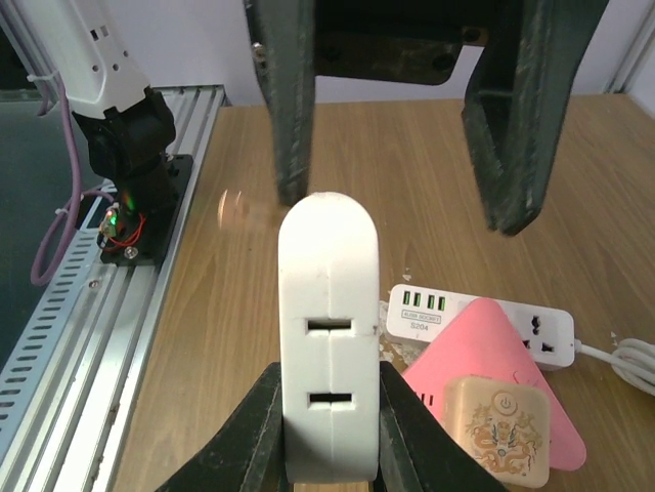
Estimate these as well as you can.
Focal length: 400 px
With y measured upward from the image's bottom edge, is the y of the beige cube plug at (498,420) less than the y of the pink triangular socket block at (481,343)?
yes
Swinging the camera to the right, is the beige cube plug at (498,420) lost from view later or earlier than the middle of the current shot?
later
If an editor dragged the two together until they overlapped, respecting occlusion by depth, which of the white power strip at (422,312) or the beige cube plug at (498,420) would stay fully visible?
the beige cube plug
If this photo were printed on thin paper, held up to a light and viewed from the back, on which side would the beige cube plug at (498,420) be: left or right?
left
